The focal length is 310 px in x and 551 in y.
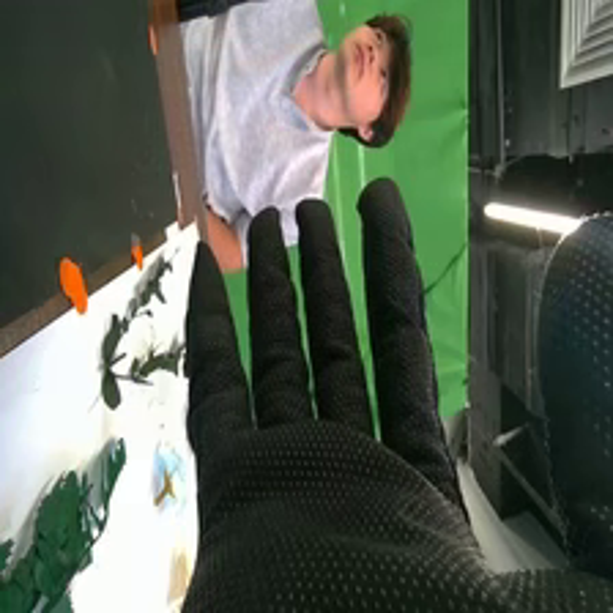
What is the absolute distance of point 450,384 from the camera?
4.928ft

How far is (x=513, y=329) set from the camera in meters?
2.043

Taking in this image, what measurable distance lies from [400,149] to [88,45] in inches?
52.01

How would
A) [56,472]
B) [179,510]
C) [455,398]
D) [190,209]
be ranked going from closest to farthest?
[56,472]
[179,510]
[190,209]
[455,398]

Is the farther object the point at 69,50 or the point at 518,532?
the point at 518,532

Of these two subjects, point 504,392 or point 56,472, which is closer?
point 56,472

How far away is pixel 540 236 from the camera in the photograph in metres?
1.864

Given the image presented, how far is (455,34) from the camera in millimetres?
1337

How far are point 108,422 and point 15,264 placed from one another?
0.077 meters

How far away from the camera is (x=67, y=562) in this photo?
154 millimetres

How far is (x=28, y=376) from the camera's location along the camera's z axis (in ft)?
0.477

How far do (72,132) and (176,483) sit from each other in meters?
0.172

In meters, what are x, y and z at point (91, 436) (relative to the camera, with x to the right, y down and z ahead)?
(-0.130, 0.044, 0.182)

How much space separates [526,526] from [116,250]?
316.1 cm

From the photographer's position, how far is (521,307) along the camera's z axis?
77.43 inches

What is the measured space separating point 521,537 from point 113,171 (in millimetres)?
3124

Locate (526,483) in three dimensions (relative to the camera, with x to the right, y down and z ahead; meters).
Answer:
(1.601, 0.741, 2.257)

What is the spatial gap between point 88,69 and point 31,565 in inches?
7.08

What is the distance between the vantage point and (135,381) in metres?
0.236

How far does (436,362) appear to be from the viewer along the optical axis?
4.877 feet

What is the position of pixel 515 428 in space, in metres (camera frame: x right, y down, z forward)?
(1.513, 0.511, 2.249)

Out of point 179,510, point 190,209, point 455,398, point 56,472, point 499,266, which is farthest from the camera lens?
point 499,266

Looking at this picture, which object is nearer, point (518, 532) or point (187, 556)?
point (187, 556)
